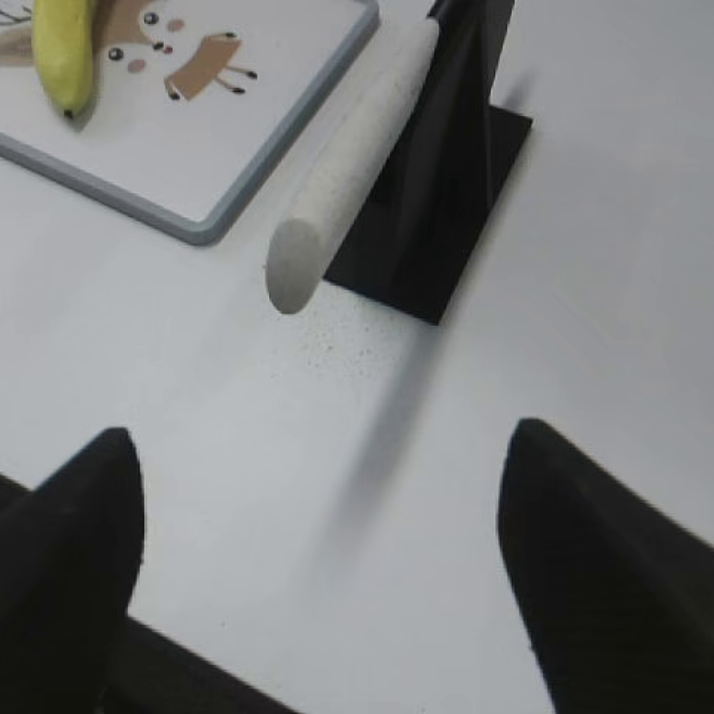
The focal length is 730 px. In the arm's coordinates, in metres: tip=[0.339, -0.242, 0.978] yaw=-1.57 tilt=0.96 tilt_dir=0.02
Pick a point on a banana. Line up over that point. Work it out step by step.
Banana: pixel (64, 58)
Where the gripper would land: (333, 652)
Error right in the image ≈ -0.150 m
Error up in the image ≈ 0.312 m
Image right, in the arm's axes = (cos(yaw), sin(yaw)) = (cos(-1.57), sin(-1.57)) = (0.001, -1.000)
Image up, in the arm's axes = (-sin(yaw), cos(yaw)) = (1.000, 0.001)
Move = error right × image right + error up × image up = -0.150 × (0.001, -1.000) + 0.312 × (1.000, 0.001) = (0.312, 0.150) m
Target = tip + move = (0.339, -0.242) + (0.312, 0.150) = (0.651, -0.092) m
Length of the move = √(0.312² + 0.150²) = 0.346 m
Lined up before the move (within 0.02 m)? 0.346 ≥ 0.02, so no
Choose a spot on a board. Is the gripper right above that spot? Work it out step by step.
Board: pixel (208, 82)
Where the gripper would land: (333, 652)
Error right in the image ≈ -0.072 m
Error up in the image ≈ 0.323 m
Image right, in the arm's axes = (cos(yaw), sin(yaw)) = (cos(-1.57), sin(-1.57)) = (0.001, -1.000)
Image up, in the arm's axes = (-sin(yaw), cos(yaw)) = (1.000, 0.001)
Move = error right × image right + error up × image up = -0.072 × (0.001, -1.000) + 0.323 × (1.000, 0.001) = (0.323, 0.072) m
Target = tip + move = (0.339, -0.242) + (0.323, 0.072) = (0.662, -0.170) m
Length of the move = √(0.323² + 0.072²) = 0.331 m
Lined up (within 0.02 m)? 0.331 ≥ 0.02, so no
